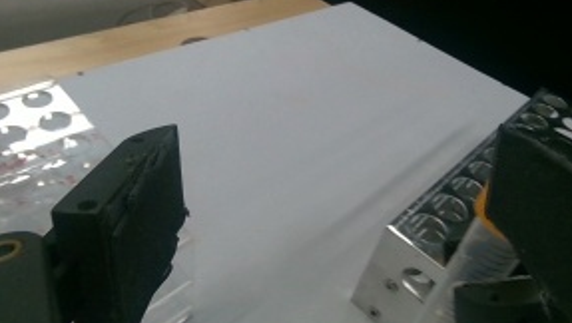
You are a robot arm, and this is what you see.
- closest to cam between the surface at (339, 98) and the metal rack at (427, 228)?
- The metal rack at (427, 228)
- closest to cam between the surface at (549, 174) and the surface at (325, 34)?
- The surface at (549, 174)
- closest to cam between the surface at (26, 130) and the surface at (503, 254)?
- The surface at (503, 254)
- Checking: how far is the surface at (250, 54) from my camera right now? No need to be exact.
- Approx. 19 inches
- Say the depth of the surface at (84, 60). No need to be exact.
- Approx. 18 inches
- Kindly provide the distance between the metal rack at (427, 228) and the surface at (84, 60). No need to be exact.
- Approx. 15 inches
